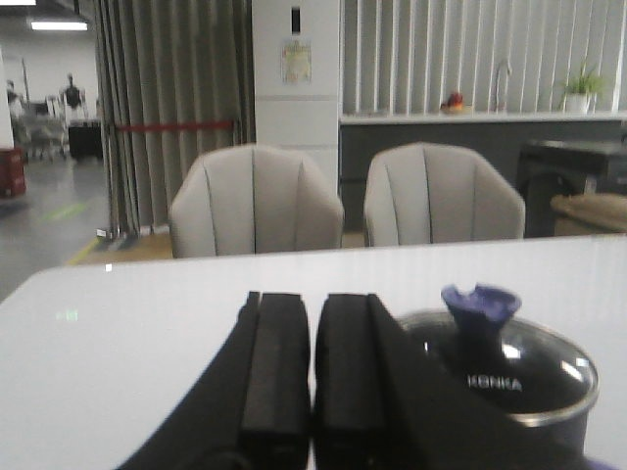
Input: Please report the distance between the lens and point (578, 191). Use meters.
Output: Around 2.037m
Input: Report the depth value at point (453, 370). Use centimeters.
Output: Around 34.9cm
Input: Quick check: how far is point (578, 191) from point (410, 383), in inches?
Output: Around 88.4in
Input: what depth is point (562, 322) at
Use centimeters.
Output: Around 64.3cm
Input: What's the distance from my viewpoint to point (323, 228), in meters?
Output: Around 1.339m
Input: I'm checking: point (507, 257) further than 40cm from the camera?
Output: Yes
